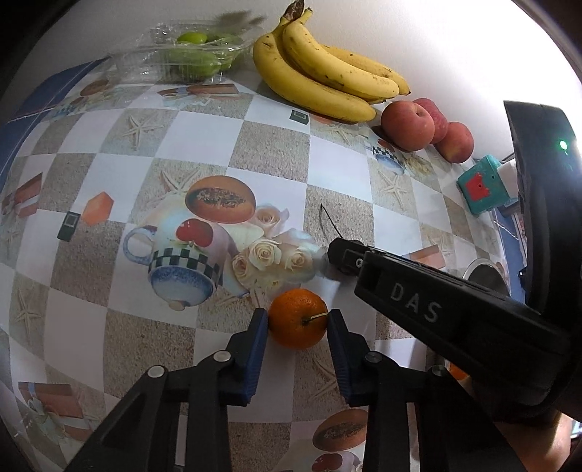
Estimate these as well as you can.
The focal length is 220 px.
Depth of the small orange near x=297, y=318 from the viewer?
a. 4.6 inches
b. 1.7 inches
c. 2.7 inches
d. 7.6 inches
a. 4.6 inches
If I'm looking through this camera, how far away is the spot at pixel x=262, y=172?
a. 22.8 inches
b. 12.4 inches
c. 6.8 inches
c. 6.8 inches
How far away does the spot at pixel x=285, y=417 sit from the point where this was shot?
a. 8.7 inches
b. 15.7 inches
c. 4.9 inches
c. 4.9 inches
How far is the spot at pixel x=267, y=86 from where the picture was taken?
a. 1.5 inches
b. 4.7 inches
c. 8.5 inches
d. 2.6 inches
c. 8.5 inches
